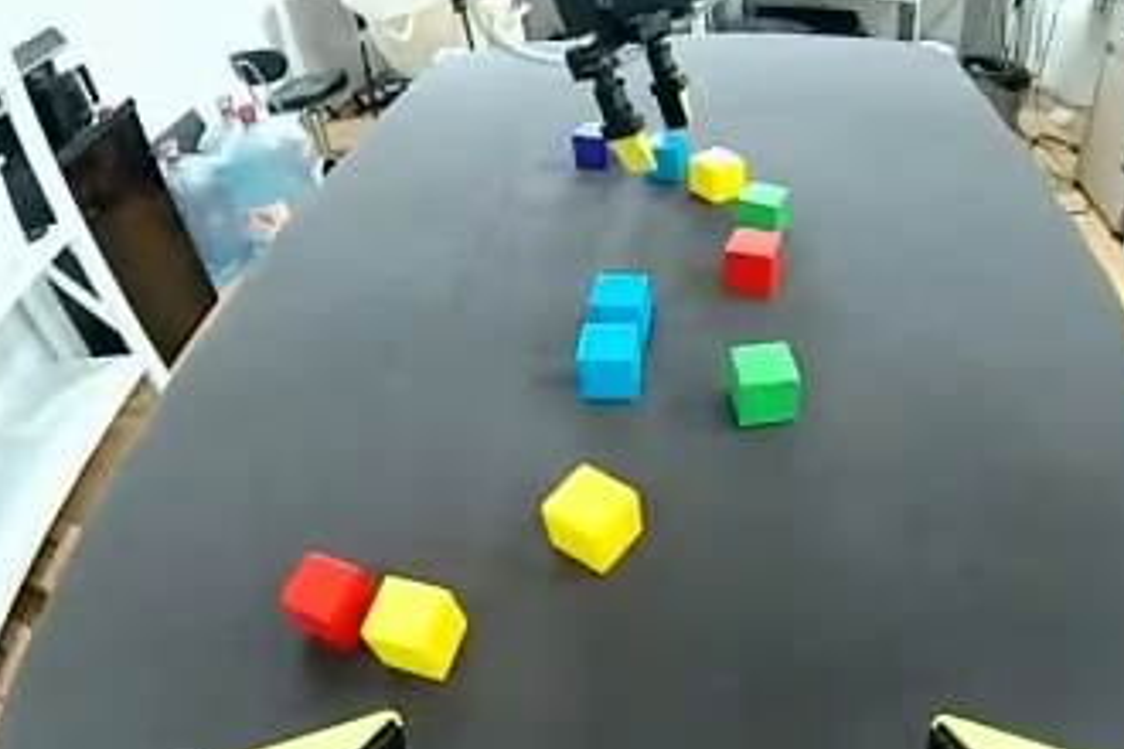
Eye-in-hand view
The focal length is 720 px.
### Which is closer to the camera if you compare the red cube located at column 332, row 594 and the green cube located at column 761, row 372?
The red cube is nearer the lens.

### Wider than 9 centimetres? I mean the yellow cube located at column 597, row 515.
No

### Let me know the depth of the blue cube located at column 611, row 355.
Estimated at 37.0 centimetres.

### what depth is the yellow cube located at column 597, row 515 at
I'd estimate 30.5 centimetres.

